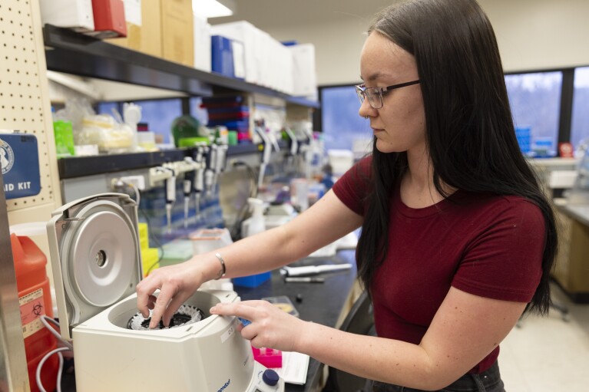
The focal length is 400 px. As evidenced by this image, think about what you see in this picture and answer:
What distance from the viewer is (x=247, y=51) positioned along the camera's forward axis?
237 centimetres

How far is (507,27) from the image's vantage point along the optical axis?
416 cm

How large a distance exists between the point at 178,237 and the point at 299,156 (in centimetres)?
241

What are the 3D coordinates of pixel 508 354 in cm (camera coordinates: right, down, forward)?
(146, 109, 274)

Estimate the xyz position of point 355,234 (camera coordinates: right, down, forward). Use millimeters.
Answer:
(391, 244, 2547)

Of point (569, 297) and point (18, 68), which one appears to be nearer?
point (18, 68)

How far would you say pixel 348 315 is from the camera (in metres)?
1.28

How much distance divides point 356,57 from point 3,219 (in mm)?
4540

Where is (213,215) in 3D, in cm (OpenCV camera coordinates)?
(-48, 11, 238)

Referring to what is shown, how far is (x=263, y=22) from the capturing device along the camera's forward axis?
15.4ft

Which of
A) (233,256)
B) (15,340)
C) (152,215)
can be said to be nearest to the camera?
(15,340)

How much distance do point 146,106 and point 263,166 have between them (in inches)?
125

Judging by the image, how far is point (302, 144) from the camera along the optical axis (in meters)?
3.92

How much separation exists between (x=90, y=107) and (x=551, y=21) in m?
4.47

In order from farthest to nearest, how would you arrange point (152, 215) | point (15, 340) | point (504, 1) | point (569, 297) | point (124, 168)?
1. point (504, 1)
2. point (569, 297)
3. point (152, 215)
4. point (124, 168)
5. point (15, 340)

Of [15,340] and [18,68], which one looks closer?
[15,340]

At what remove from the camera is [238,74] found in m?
2.27

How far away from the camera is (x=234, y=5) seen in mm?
3043

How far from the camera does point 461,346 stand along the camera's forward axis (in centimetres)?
75

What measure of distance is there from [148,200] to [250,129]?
105 centimetres

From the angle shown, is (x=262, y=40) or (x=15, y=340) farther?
(x=262, y=40)

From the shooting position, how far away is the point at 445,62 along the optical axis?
0.77m

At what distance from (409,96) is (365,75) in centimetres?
11
